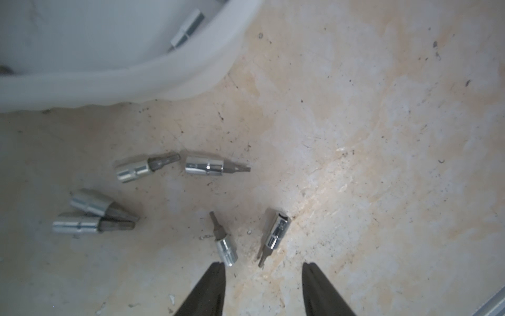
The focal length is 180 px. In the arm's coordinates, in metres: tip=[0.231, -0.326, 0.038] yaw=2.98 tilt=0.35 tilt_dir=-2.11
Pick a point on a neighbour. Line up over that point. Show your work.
Neighbour: pixel (226, 246)
Where the gripper would land: (251, 238)
Offset right in the picture ≈ -0.016 m
Offset up in the picture ≈ -0.001 m
Picture right, in the arm's axes = (cos(yaw), sin(yaw)) = (cos(2.98), sin(2.98)) = (-0.987, 0.161)
Picture up, in the arm's axes = (-sin(yaw), cos(yaw)) = (-0.161, -0.987)
Move = offset right × picture right + offset up × picture up = -0.016 × (-0.987, 0.161) + (-0.001) × (-0.161, -0.987) = (0.016, -0.002) m
New position = tip + move = (0.231, -0.326) + (0.016, -0.002) = (0.247, -0.328) m
Length of the move = √(0.016² + (-0.002)²) = 0.016 m
Lined up already (within 0.02 m)? 0.016 < 0.02, so yes
